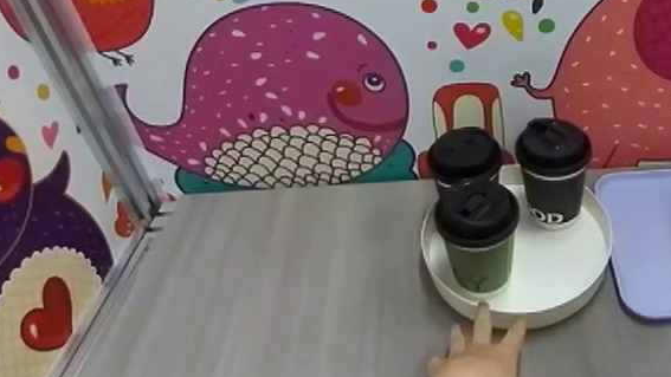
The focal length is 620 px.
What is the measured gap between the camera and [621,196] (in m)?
0.743

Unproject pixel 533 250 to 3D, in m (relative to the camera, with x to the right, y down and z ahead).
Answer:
(0.232, 0.076, 0.720)

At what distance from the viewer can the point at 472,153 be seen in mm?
685

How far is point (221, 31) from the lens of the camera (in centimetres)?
78.2

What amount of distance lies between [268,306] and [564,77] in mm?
448

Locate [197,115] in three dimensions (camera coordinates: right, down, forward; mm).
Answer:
(-181, -101, 883)

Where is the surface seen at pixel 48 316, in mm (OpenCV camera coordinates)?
(-326, 141, 849)

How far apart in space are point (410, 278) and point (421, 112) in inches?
8.30

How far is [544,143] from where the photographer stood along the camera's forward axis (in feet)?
2.220

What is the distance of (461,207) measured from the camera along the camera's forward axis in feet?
2.060

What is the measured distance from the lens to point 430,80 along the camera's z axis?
77.2 centimetres

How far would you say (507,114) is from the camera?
0.785 metres

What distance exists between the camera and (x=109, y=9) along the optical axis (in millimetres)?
786

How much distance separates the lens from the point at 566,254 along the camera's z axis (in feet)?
2.296
